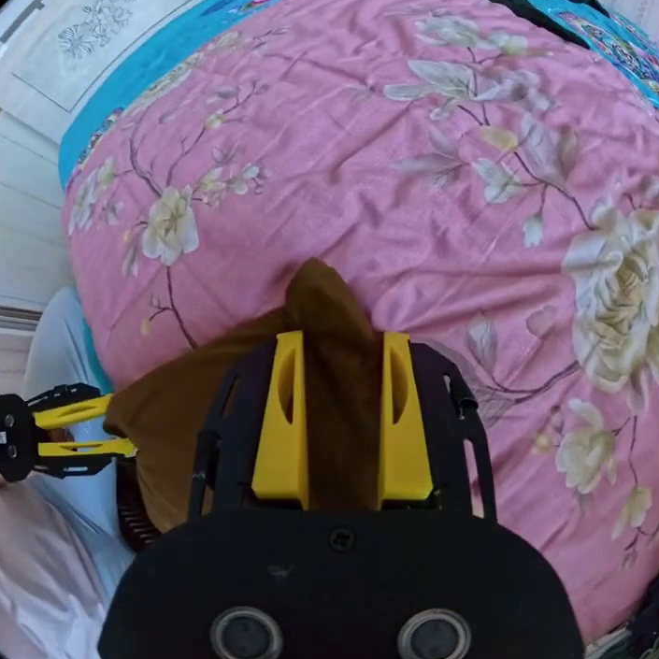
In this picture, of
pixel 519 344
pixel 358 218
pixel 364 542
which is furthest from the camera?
pixel 358 218

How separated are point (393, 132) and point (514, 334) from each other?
0.570 feet

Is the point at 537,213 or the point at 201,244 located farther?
the point at 201,244

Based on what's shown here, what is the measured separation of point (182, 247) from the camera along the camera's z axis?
0.658 feet

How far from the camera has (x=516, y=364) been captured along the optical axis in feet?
0.443

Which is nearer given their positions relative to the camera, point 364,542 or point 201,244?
point 364,542

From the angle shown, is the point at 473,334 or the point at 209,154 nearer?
the point at 473,334

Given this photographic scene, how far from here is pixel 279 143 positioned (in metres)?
0.190

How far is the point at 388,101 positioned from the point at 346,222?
0.427 feet

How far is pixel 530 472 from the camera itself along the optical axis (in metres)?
0.119

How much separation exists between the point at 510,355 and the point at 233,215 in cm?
22.2

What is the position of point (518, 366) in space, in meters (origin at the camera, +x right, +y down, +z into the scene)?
(0.115, 0.023, 0.134)

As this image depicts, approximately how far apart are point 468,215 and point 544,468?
17.4 centimetres

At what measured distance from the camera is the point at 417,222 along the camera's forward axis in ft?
0.528

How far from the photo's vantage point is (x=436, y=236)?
15.7cm

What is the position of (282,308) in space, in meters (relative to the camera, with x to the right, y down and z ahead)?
(-0.031, -0.014, 0.170)

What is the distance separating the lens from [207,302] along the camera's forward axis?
0.189m

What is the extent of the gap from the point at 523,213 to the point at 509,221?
0.047 ft

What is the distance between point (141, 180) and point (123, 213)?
0.143 feet

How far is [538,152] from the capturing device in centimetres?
13.9

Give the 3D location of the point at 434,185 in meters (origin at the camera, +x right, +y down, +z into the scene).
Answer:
(0.073, -0.102, 0.160)

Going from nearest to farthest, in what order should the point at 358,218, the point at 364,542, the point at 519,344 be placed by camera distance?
the point at 364,542, the point at 519,344, the point at 358,218

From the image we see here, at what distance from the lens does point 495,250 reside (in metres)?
0.146
